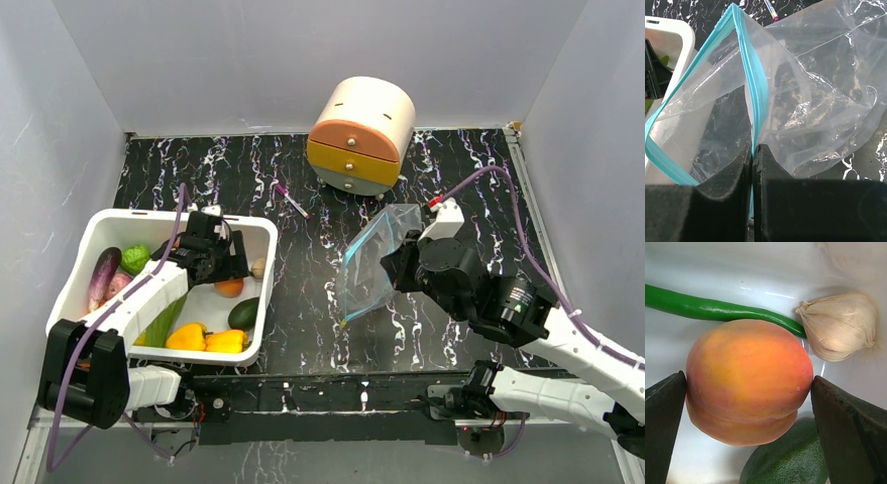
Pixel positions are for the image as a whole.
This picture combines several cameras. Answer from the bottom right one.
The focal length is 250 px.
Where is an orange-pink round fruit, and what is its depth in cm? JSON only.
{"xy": [747, 375], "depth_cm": 11.6}
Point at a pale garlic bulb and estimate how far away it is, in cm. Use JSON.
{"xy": [838, 325], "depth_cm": 15.6}
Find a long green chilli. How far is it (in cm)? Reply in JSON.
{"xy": [678, 303], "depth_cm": 16.2}
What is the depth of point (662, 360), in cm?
18.4
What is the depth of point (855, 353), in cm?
18.4
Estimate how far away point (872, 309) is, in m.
0.16
